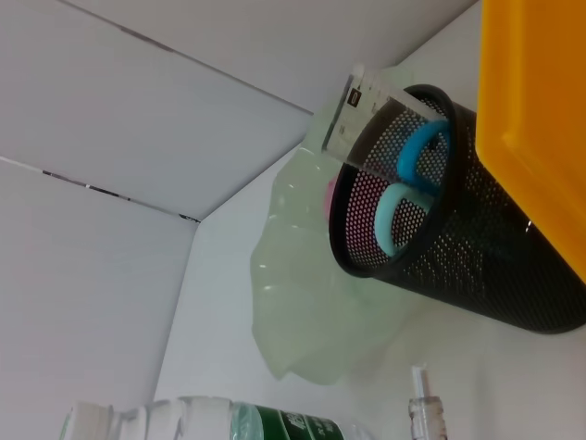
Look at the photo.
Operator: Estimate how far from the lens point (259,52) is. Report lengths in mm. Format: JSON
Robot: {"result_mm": 491}
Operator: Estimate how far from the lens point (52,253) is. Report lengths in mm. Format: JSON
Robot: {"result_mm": 799}
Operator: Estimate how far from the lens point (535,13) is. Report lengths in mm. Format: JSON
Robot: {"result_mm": 169}
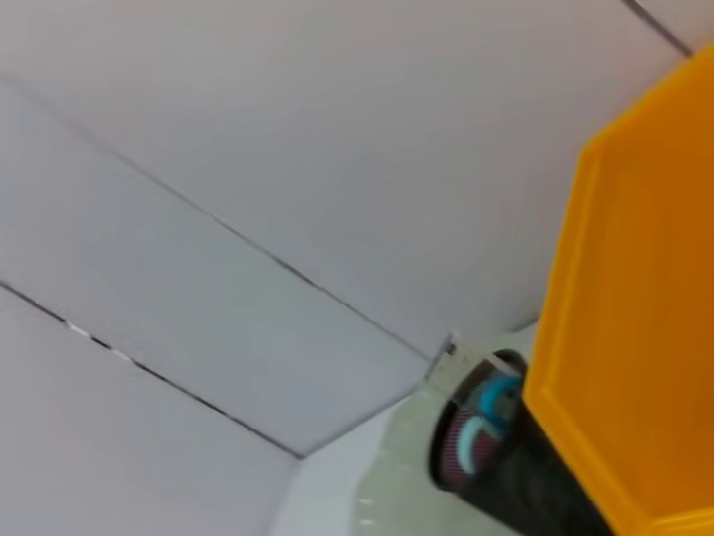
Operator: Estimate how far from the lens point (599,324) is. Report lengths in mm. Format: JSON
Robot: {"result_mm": 314}
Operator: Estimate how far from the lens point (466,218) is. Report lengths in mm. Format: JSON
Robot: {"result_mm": 540}
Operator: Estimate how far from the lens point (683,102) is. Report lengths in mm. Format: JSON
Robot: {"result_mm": 352}
